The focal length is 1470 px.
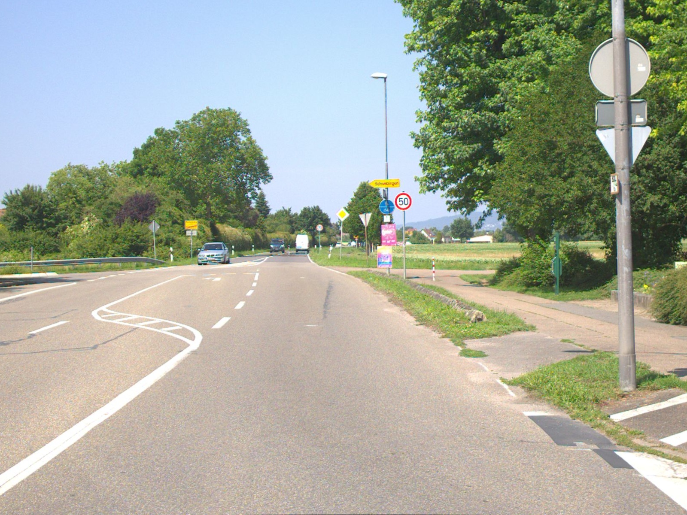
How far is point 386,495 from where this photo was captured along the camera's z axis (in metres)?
9.00

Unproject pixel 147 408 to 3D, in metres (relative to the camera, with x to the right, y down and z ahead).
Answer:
(-1.75, 1.35, 13.20)

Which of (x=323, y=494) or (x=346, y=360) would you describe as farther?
(x=346, y=360)

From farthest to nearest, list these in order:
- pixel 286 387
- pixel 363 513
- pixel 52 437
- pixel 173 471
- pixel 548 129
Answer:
pixel 548 129 → pixel 286 387 → pixel 52 437 → pixel 173 471 → pixel 363 513

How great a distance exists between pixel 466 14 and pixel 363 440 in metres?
40.9

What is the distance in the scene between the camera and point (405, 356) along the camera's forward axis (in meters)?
18.9

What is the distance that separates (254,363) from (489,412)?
492cm

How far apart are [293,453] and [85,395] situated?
414cm

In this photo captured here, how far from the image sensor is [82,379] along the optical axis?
15778 mm

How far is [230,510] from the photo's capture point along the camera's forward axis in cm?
827

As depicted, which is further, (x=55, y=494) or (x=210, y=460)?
(x=210, y=460)

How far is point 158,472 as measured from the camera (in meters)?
9.61

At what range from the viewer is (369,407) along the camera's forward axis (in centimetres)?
1352

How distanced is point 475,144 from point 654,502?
42881 millimetres

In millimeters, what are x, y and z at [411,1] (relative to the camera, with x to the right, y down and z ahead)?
(2478, -9207, 53108)

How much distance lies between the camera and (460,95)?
52305 mm

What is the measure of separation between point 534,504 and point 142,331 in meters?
15.1

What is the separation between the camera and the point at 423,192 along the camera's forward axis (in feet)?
159

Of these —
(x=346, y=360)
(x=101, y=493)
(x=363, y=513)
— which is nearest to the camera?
(x=363, y=513)

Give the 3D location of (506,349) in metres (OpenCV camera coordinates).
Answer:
(2.21, 1.23, 19.92)

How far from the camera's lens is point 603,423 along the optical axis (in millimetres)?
12405

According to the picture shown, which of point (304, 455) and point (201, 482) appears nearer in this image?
point (201, 482)

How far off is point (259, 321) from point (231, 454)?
49.5 ft
